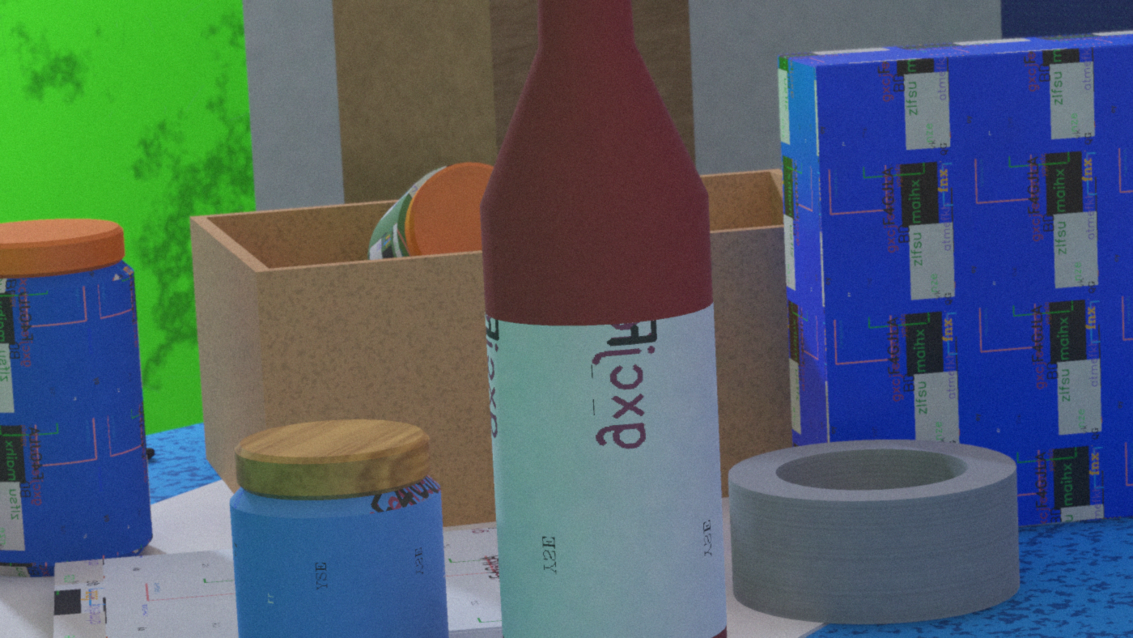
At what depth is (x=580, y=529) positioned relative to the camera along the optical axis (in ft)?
3.603

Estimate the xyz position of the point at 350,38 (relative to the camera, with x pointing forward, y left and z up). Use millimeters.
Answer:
(4413, 282, 367)

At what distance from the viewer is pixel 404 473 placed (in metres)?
1.150

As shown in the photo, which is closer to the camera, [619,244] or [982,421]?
[619,244]

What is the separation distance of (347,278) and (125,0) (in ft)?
5.039

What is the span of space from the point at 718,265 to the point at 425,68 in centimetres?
285.5

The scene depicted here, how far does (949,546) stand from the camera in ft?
4.210

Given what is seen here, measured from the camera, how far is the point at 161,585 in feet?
4.430

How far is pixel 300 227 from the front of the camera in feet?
5.389

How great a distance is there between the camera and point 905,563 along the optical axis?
1.279 meters

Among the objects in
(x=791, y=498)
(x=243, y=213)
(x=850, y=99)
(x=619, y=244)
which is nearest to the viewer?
(x=619, y=244)

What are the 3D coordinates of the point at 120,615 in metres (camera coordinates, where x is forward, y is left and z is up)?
(1.305, 0.173, -0.115)

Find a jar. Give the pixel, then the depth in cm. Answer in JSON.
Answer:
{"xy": [338, 533], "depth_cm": 113.8}

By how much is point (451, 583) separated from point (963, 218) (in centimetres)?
26.6

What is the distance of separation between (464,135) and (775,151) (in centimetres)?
174.1

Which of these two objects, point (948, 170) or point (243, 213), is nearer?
point (948, 170)

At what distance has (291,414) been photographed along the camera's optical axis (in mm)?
1457

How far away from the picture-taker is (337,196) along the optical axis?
5438 mm
